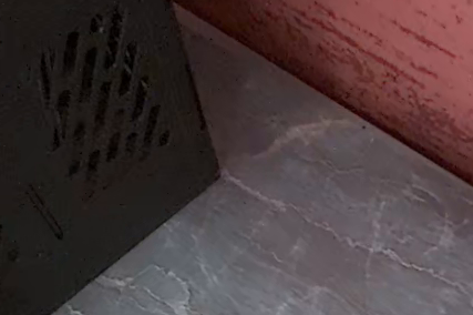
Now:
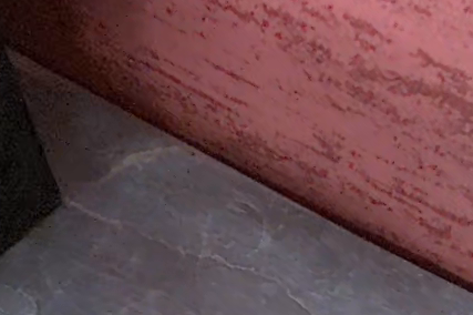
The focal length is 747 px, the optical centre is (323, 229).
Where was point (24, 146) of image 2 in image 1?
[185, 116]
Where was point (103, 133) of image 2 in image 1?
[268, 101]
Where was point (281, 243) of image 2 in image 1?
[466, 242]
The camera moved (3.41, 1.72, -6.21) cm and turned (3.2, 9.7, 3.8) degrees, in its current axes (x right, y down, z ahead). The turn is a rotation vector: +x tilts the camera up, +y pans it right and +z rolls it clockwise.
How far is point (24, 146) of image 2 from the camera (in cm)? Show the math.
In image 1: (185, 116)
Lens distortion: small, but non-square pixels can throw off triangulation
Depth ≈ 39.6 cm
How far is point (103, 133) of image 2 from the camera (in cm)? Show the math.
In image 1: (268, 101)
Lens distortion: small, but non-square pixels can throw off triangulation
Depth ≈ 48.3 cm
